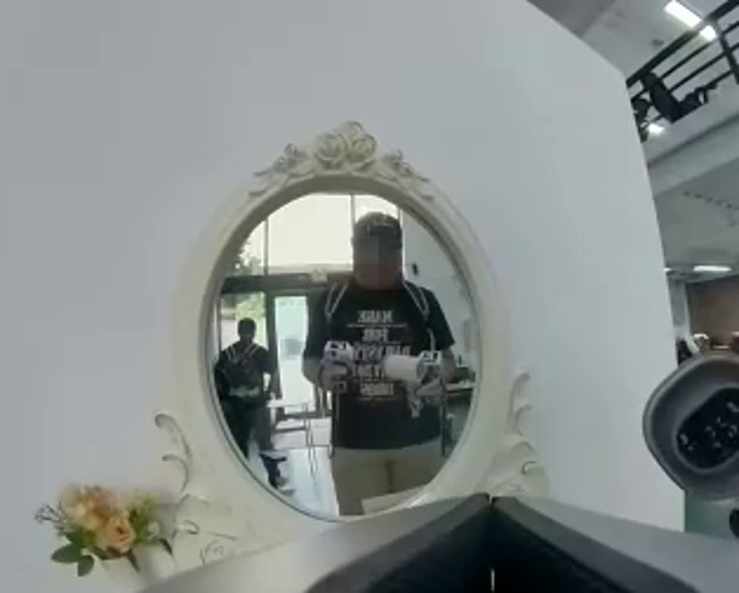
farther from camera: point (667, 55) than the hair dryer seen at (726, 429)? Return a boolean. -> true
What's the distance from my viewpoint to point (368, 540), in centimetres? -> 6.9cm
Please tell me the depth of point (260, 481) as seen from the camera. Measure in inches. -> 21.2in
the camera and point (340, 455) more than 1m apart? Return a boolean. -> false
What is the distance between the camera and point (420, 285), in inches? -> 24.1in
